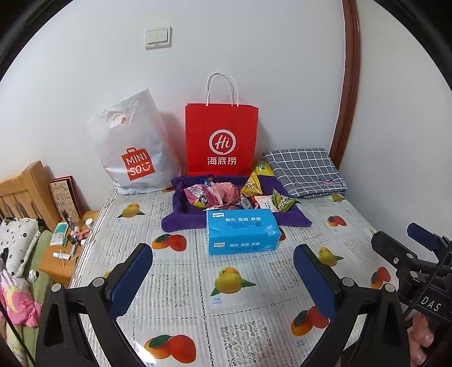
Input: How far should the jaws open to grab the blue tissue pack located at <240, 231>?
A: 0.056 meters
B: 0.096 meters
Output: B: 0.096 meters
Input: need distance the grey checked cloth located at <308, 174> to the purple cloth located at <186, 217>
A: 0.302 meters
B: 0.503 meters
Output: B: 0.503 meters
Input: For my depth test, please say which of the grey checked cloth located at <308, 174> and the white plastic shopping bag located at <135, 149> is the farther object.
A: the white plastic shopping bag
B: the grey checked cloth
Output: B: the grey checked cloth
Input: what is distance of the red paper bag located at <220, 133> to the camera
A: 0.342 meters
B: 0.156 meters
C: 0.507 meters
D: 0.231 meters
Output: C: 0.507 meters
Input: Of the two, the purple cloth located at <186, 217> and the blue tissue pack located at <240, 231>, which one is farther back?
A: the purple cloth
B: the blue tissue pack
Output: A: the purple cloth
